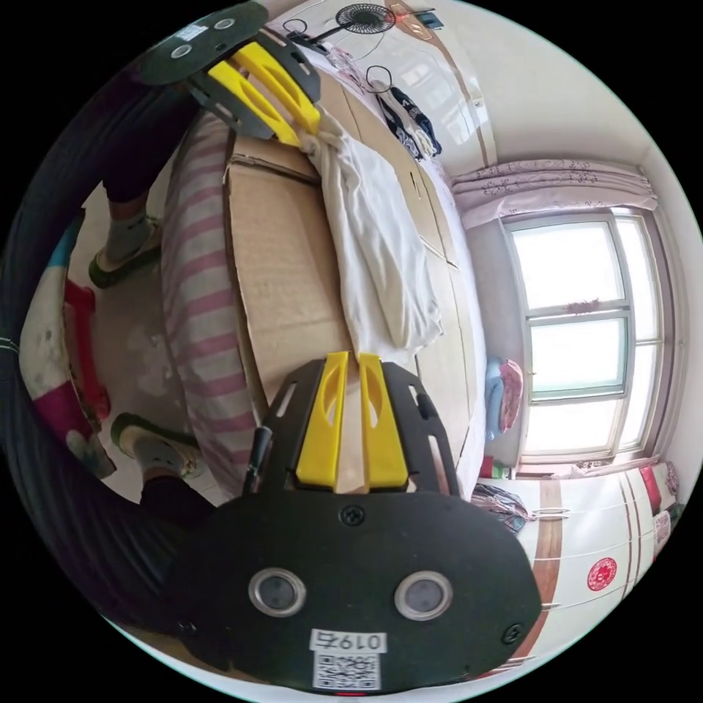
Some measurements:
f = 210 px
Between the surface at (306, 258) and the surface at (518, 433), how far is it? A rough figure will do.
3277 millimeters

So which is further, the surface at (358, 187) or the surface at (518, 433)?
the surface at (518, 433)

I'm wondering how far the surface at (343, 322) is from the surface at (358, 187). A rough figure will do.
203 millimeters

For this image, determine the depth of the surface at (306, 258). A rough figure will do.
219 millimeters

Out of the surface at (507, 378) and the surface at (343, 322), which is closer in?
the surface at (343, 322)

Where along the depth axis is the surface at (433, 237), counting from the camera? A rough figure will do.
702 millimeters

